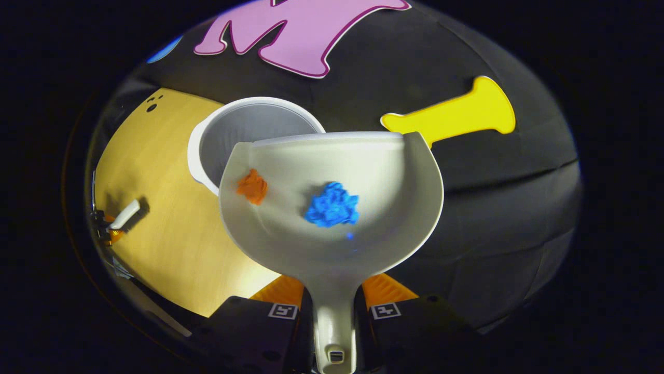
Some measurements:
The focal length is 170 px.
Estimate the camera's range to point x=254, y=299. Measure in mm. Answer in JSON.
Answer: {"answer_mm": 67}
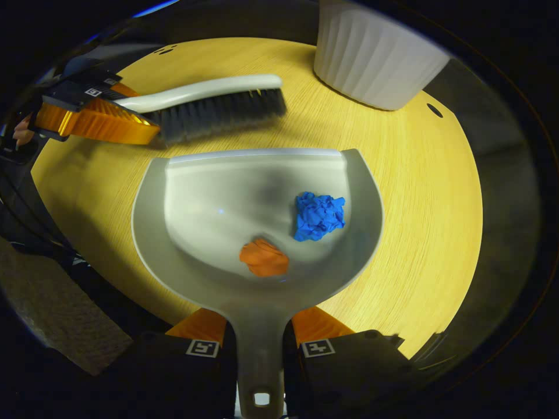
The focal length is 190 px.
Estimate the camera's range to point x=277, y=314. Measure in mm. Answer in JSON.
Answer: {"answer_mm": 99}
